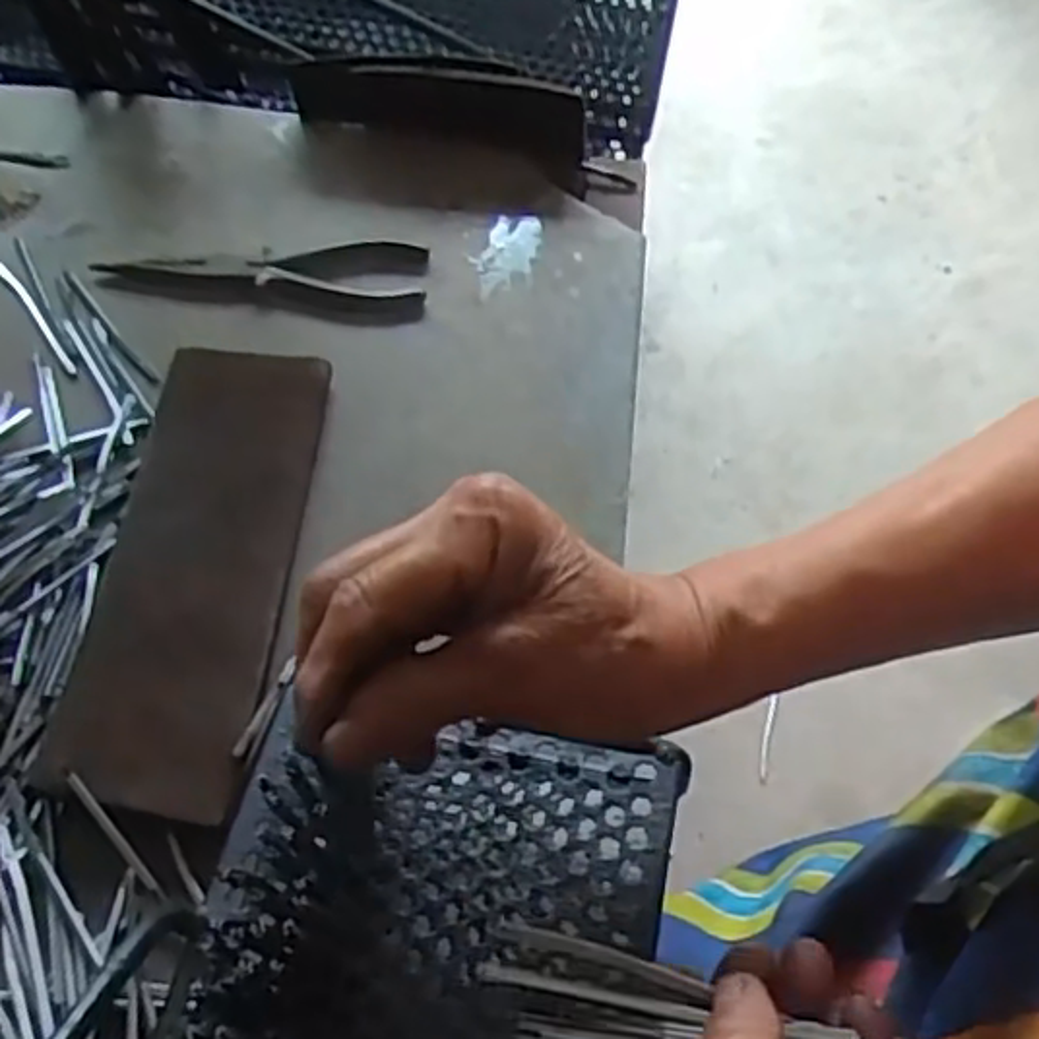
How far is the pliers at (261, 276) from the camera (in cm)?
64.0
